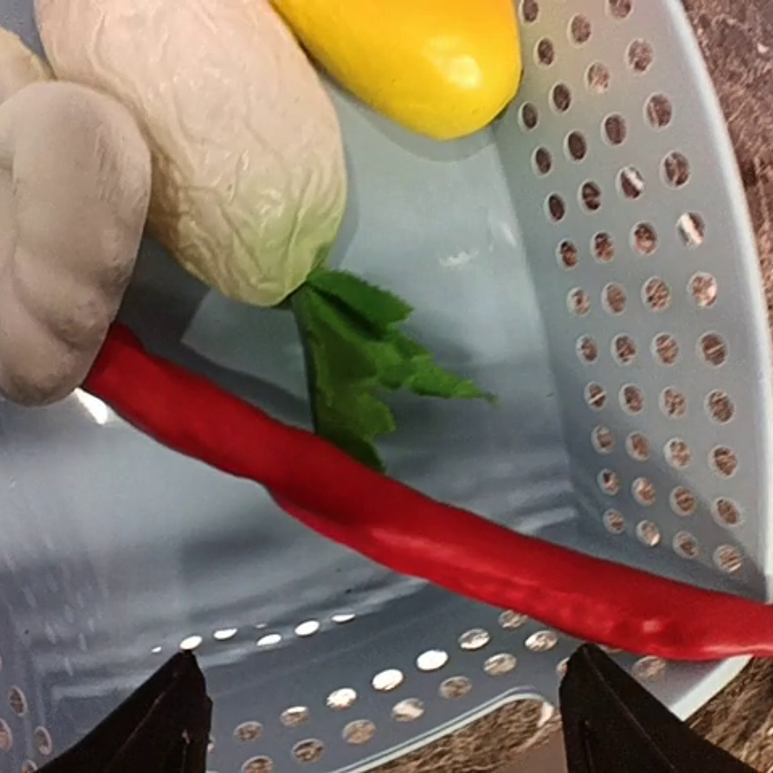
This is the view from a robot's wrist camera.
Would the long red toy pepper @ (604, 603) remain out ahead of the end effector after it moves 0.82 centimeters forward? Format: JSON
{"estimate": true}

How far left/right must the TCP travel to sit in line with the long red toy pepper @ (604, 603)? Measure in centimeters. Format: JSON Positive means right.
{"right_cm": 5.0}

